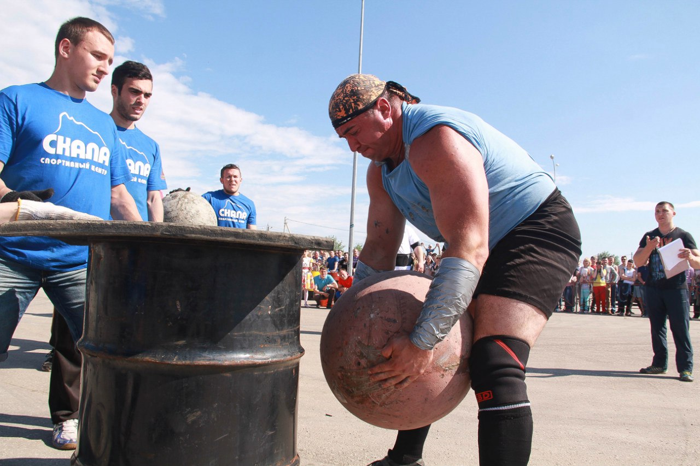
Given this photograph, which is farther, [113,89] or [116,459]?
[113,89]

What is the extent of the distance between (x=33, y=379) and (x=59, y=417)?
72.6 inches

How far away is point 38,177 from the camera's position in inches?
114

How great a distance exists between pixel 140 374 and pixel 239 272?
1.47 ft

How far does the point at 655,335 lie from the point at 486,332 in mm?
5157

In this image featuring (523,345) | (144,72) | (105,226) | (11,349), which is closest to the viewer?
(105,226)

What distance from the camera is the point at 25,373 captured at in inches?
189

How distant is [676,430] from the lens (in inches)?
151

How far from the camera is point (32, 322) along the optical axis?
821cm

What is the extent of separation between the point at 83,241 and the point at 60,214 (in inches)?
7.5

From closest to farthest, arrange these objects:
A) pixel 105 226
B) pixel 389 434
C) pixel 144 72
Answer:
pixel 105 226 < pixel 389 434 < pixel 144 72

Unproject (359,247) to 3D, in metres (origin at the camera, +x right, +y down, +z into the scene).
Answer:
(0.86, 1.40, 49.41)

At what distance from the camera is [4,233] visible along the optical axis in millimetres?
1818

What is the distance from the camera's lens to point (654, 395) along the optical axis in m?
5.04

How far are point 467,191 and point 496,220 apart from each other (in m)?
0.46

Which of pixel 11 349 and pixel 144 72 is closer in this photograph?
pixel 144 72

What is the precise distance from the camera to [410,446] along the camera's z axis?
8.93 feet

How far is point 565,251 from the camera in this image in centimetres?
246

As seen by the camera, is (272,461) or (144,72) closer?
(272,461)

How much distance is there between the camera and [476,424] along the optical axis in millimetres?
3814

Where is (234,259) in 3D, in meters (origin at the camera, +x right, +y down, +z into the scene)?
(-0.38, 0.09, 1.74)

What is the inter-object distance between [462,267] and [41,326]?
25.8ft

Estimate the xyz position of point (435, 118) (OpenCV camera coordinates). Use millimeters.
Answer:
(379, -508, 2301)
